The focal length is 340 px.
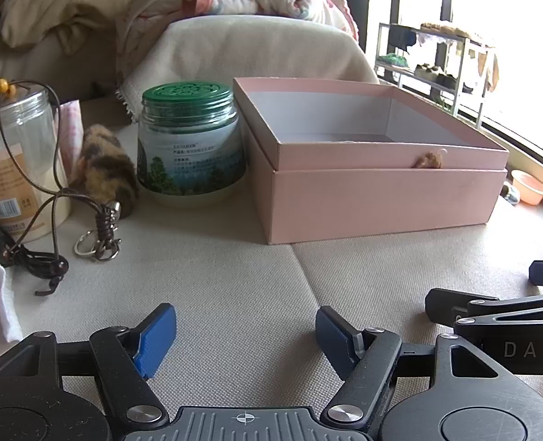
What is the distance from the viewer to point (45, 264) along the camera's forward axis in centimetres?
17.7

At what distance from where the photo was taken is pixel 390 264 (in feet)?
0.690

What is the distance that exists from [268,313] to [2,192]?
7.55 inches

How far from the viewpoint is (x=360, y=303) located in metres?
0.181

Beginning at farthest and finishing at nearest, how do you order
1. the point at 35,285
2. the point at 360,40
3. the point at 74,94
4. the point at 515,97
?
the point at 515,97, the point at 360,40, the point at 74,94, the point at 35,285

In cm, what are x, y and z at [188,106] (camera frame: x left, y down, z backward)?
(5.4, -7.6, -21.3)

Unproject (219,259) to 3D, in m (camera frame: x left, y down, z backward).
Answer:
(0.031, 0.024, -0.205)

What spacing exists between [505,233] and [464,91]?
2.105m

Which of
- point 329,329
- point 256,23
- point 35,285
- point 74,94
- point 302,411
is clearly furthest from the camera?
point 74,94

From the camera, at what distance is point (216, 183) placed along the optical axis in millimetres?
238

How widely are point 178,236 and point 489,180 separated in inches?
9.39

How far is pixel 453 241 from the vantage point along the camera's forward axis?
234mm

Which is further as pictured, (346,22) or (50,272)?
(346,22)

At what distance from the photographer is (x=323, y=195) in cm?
20.7

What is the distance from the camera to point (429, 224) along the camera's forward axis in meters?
0.241

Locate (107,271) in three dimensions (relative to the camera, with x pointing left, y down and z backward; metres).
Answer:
(0.099, 0.030, -0.189)

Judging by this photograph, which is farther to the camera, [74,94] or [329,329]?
[74,94]

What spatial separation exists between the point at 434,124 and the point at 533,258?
16.7 cm

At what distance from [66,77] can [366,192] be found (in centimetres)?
94.6

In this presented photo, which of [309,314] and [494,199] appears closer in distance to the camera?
[309,314]

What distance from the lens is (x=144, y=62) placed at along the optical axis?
34.5 cm

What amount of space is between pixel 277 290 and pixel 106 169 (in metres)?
0.161

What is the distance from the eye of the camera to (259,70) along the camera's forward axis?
392 mm
